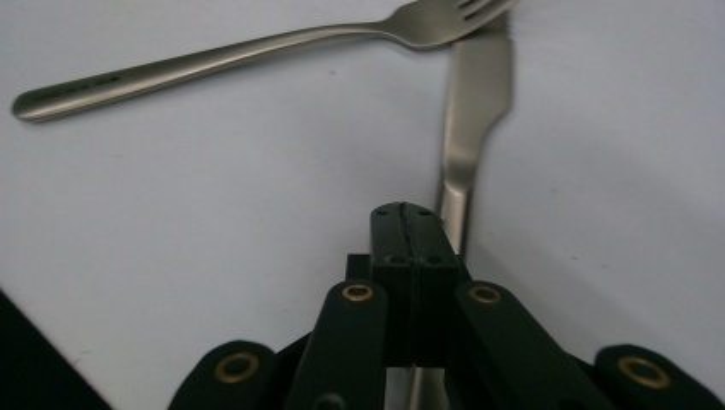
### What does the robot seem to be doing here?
It seems to be picking up or sorting cutlery on a white surface.

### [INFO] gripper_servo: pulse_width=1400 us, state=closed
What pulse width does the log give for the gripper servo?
The log gives a pulse width of 1400 us.

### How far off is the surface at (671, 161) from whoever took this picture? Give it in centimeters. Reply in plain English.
I'd say 11.4cm.

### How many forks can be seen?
There is one fork.

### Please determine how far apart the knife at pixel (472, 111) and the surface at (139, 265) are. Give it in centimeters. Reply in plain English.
About 11.6cm apart.

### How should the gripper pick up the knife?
Grip it gently by the handle.

